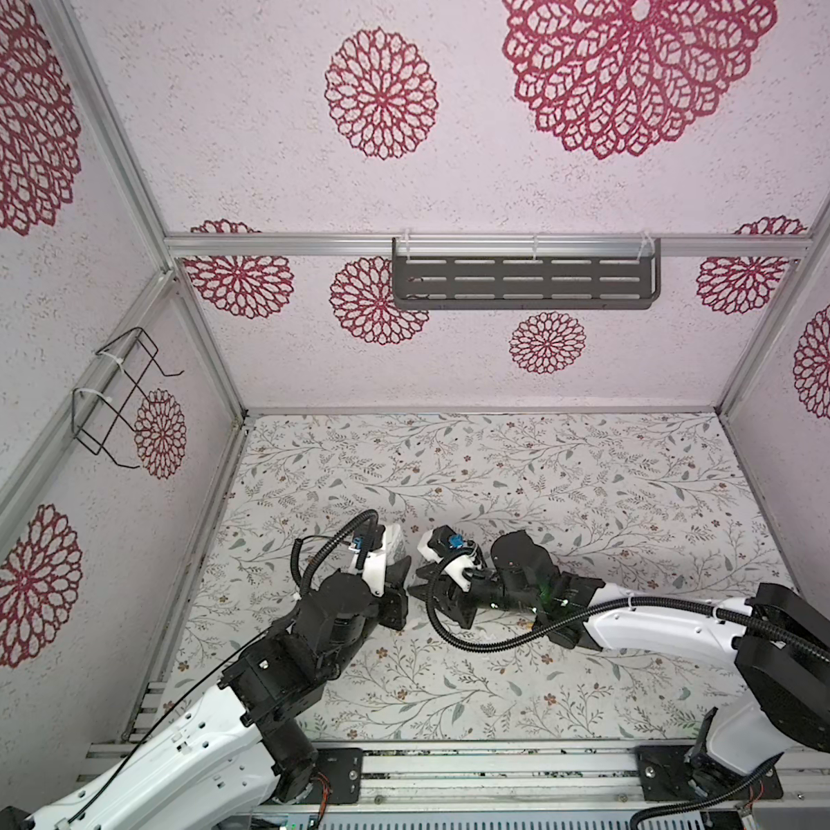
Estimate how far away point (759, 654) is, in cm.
44.5
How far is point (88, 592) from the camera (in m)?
0.780
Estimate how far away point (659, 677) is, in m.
0.846
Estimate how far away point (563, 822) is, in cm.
72.0
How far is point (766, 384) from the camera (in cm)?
113.7
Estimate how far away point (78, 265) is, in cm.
75.7
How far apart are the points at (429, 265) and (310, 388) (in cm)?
45.1
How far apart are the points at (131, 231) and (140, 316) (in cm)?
15.3
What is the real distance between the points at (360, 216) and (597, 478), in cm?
70.0
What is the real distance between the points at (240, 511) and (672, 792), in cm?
90.0
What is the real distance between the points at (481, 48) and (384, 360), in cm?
60.4
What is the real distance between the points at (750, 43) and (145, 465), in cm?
116.8
